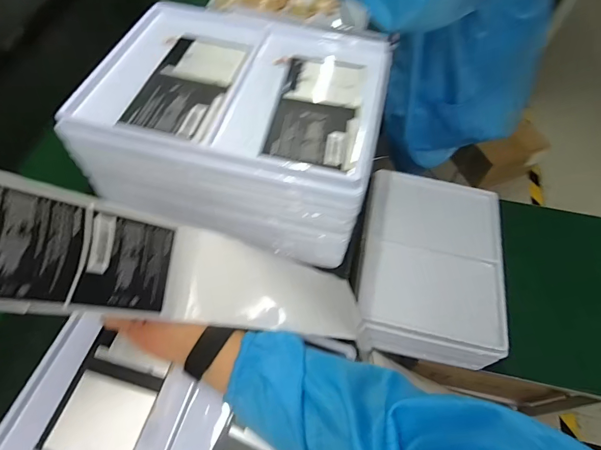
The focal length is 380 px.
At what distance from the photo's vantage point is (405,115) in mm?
890

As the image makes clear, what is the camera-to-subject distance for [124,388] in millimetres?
397

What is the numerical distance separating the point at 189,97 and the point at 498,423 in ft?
1.376

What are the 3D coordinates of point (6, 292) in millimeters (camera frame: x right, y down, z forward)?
(-191, 44, 245)

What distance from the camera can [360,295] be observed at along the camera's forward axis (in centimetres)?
61.9

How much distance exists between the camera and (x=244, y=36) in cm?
48.4

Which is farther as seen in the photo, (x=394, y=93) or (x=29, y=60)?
(x=394, y=93)

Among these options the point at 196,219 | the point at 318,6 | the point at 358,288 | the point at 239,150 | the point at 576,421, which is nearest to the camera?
the point at 239,150

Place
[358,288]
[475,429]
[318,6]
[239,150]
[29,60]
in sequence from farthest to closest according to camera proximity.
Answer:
[318,6] > [29,60] > [358,288] > [239,150] > [475,429]

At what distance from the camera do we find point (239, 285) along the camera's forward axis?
0.401 m

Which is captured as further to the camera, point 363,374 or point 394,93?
point 394,93

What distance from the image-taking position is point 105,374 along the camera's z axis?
0.403 meters

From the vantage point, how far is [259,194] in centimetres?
42.5

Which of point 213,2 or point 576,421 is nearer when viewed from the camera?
point 213,2

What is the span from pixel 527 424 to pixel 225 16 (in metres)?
0.567

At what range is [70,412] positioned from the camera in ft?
1.258

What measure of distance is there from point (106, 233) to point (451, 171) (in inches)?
52.08

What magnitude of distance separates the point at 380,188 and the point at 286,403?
477 millimetres

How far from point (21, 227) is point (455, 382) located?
969mm

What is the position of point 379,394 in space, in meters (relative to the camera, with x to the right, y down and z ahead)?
(0.073, 0.157, 0.348)

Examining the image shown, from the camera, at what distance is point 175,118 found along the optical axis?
40.0 centimetres

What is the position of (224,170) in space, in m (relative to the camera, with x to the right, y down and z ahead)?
(-0.079, -0.057, 0.391)

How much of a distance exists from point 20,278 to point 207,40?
0.356 metres
